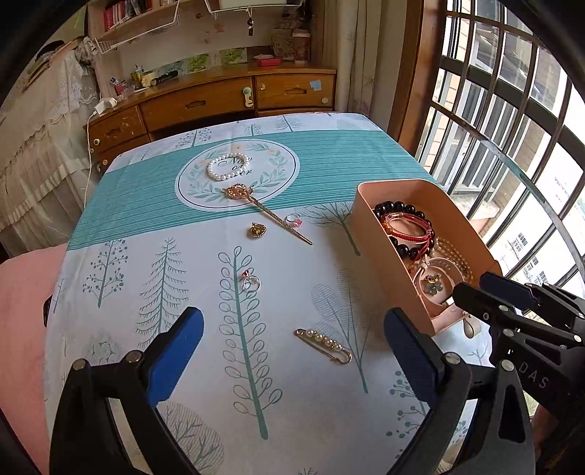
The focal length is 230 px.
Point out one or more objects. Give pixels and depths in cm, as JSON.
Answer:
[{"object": "pearl pin", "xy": [324, 345], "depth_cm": 18.0}, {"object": "desk", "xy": [146, 227], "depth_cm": 26.6}]

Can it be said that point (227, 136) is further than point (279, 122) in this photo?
No

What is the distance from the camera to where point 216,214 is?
0.904 ft

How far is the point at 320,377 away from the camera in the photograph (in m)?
0.163

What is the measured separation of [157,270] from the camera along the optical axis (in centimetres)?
22.5

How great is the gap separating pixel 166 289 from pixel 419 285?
25.7cm

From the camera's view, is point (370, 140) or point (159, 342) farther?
point (370, 140)

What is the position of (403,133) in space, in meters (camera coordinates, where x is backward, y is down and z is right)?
(-0.693, -0.433, 0.424)

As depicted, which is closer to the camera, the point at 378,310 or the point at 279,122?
the point at 378,310

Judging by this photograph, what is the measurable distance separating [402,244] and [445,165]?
121.1cm

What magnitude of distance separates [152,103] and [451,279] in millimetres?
1088

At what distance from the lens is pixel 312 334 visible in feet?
0.598

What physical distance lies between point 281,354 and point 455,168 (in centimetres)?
139.7

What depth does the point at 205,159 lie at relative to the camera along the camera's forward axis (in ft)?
1.191

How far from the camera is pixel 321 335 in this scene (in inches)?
7.13

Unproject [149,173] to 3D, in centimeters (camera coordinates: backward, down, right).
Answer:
(-35.1, -14.3, -27.1)

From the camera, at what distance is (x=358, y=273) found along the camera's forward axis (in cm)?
22.2

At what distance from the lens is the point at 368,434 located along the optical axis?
129 mm
